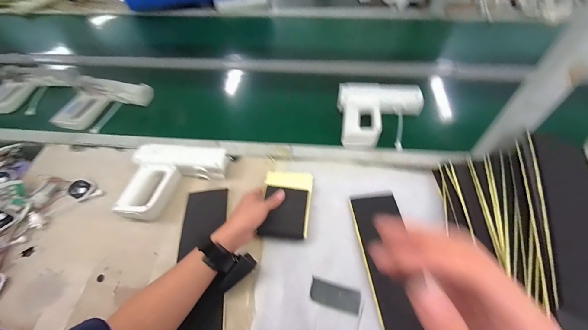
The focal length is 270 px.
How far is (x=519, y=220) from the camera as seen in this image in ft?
1.39

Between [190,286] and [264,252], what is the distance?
0.472 ft

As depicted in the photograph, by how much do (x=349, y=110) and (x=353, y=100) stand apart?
0.03 meters

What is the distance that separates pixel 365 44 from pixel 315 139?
50.2 centimetres

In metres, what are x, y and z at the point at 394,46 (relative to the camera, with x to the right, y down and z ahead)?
(0.420, -0.500, 1.127)

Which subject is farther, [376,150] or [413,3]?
[413,3]

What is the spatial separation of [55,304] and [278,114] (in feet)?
2.54

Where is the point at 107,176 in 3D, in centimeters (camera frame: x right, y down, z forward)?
(-45.7, 2.8, 65.9)

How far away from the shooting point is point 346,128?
65.9cm

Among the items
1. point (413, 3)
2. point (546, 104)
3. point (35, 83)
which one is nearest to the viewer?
point (546, 104)

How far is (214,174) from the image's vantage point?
2.051ft

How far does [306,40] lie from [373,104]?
2.241 ft

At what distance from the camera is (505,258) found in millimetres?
408

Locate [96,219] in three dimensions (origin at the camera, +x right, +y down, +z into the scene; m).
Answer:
(-0.426, 0.118, 0.580)

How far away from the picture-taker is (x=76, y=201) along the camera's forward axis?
602 mm

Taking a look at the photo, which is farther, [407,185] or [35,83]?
[35,83]

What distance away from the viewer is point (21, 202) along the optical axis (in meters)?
0.58

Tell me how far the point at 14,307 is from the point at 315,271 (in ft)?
1.82

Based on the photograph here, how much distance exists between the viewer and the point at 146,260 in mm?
524

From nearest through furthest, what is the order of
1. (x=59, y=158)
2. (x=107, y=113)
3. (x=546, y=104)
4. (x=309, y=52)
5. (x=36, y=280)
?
1. (x=546, y=104)
2. (x=36, y=280)
3. (x=59, y=158)
4. (x=107, y=113)
5. (x=309, y=52)

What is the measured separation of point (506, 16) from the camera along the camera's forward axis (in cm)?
100.5

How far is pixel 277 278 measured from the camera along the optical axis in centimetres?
49.3

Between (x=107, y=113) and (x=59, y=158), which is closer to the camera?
(x=59, y=158)
